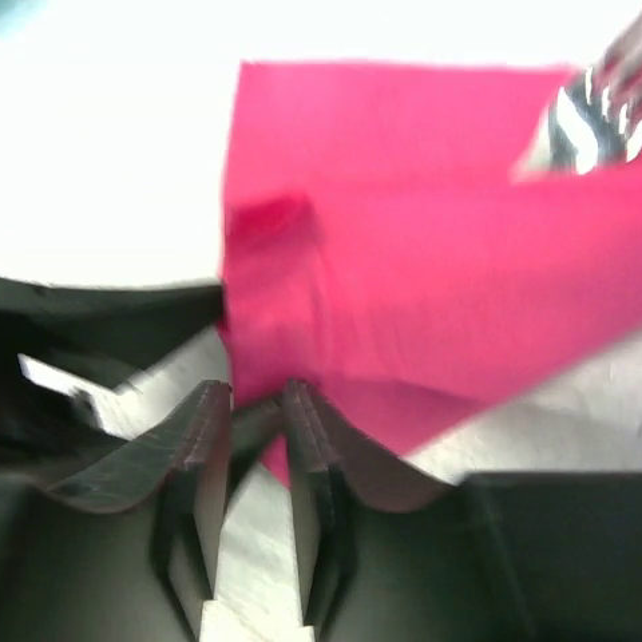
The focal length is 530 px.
Measure the sideways offset of the napkin at pixel (404,280) from the jaws. Give it in inches.
=> 2.1 inches right.
So is the silver fork left of the fingers, or right of them?
=> Right.
find the forward offset of the silver fork from the fingertips along the gripper's pointing direction
Give it in inches.
=> 2.1 inches.
Compute the depth of the napkin at pixel (404,280) in camera coordinates. Give it in inches.
=> 7.1 inches.
